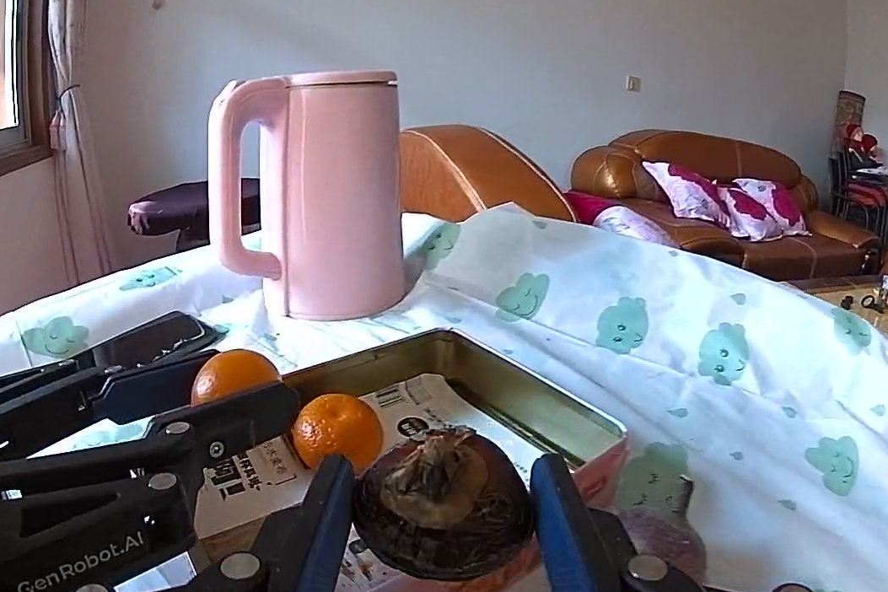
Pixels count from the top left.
The answer for where the dark fruit at x=444, y=504 is vertically in the image relative to the pink kettle at x=331, y=253 is down.
the depth move for the pink kettle at x=331, y=253 to reach the dark fruit at x=444, y=504, relative to the camera, is closer
